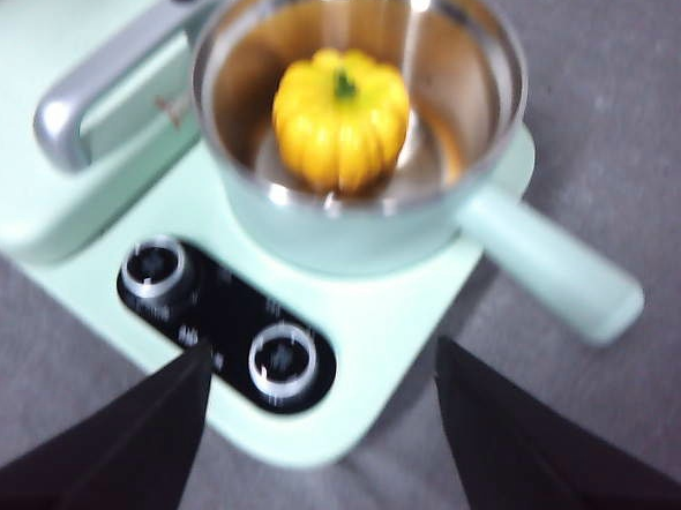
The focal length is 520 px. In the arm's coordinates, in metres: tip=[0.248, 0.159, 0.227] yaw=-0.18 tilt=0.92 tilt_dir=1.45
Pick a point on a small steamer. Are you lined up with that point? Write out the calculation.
Small steamer: pixel (335, 231)
Where the gripper would land if it went straight down: (343, 452)
Gap right in the picture ≈ 0.000 m
Gap up in the picture ≈ 0.081 m
Picture right, in the arm's axes = (cos(yaw), sin(yaw)) = (cos(-0.18), sin(-0.18)) = (0.984, -0.179)
Picture up, in the arm's axes = (-sin(yaw), cos(yaw)) = (0.179, 0.984)
Move = gap right × picture right + gap up × picture up = 0.000 × (0.984, -0.179) + 0.081 × (0.179, 0.984) = (0.014, 0.080) m
Goal = tip + move = (0.248, 0.159) + (0.014, 0.080) = (0.262, 0.239) m
Distance to move = √(0.014² + 0.080²) = 0.081 m
Lined up (within 0.02 m)? 0.081 ≥ 0.02, so no
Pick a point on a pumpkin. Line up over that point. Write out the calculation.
Pumpkin: pixel (339, 119)
Where the gripper would land if it went straight down: (343, 452)
Gap right in the picture ≈ 0.003 m
Gap up in the picture ≈ 0.149 m
Picture right, in the arm's axes = (cos(yaw), sin(yaw)) = (cos(-0.18), sin(-0.18)) = (0.984, -0.179)
Picture up, in the arm's axes = (-sin(yaw), cos(yaw)) = (0.179, 0.984)
Move = gap right × picture right + gap up × picture up = 0.003 × (0.984, -0.179) + 0.149 × (0.179, 0.984) = (0.030, 0.146) m
Goal = tip + move = (0.248, 0.159) + (0.030, 0.146) = (0.278, 0.305) m
Distance to move = √(0.030² + 0.146²) = 0.149 m
Lined up before the move (within 0.02 m)? 0.149 ≥ 0.02, so no
